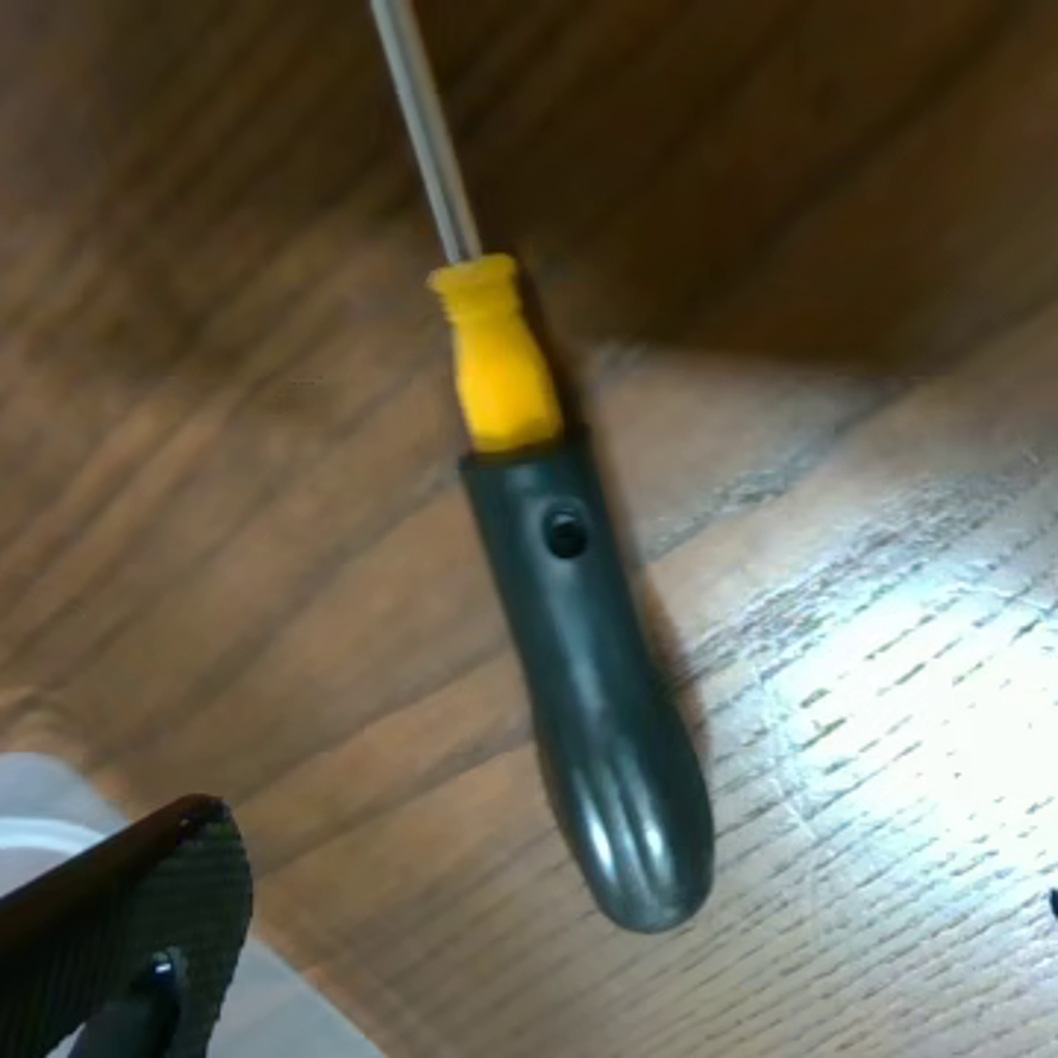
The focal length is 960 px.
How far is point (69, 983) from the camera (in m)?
0.07
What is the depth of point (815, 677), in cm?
14.3
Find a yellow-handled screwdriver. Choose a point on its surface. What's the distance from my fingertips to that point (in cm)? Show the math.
Where the fingertips would meet: at (635, 875), depth ≈ 9.5 cm
Yellow-handled screwdriver: at (624, 777), depth ≈ 13.1 cm
Ahead = object depth - fingertip depth = 13.1 - 9.5 = 3.6 cm
Right of the fingertips ≈ -0.2 cm
Down from the fingertips ≈ 0.0 cm
Straight-line distance = sqrt(ahead^2 + right^2 + down^2) = sqrt(3.6^2 + (-0.2)^2 + 0.0^2) = 3.6 cm
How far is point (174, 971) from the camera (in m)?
0.08
